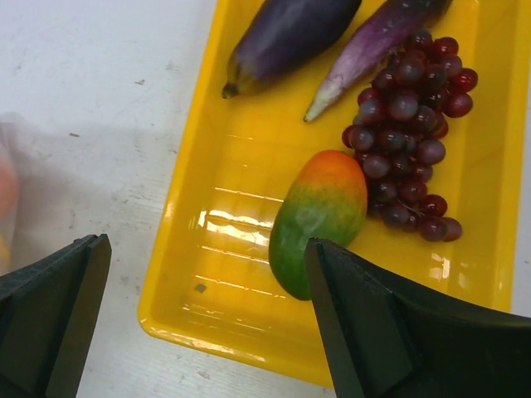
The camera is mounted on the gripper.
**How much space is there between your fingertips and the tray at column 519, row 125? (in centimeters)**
25.2

